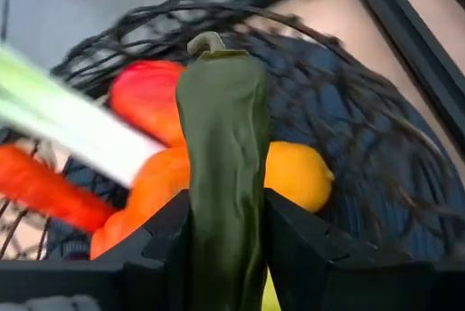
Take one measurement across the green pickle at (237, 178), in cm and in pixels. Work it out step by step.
True span ≈ 2.3 cm
Opposite edges: (190, 181), (263, 177)
Span in the image = √((263 - 190)² + (181 - 177)²) = 73 px
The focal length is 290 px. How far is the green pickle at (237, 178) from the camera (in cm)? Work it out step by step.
Depth = focal length × true span / span in the image = 290 × 2.3 / 73 = 9.1 cm
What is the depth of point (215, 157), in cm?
9.2
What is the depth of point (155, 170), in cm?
18.1
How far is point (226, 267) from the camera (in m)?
0.09
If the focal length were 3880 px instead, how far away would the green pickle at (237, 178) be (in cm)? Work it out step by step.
Depth = focal length × true span / span in the image = 3880 × 2.3 / 73 = 122.2 cm
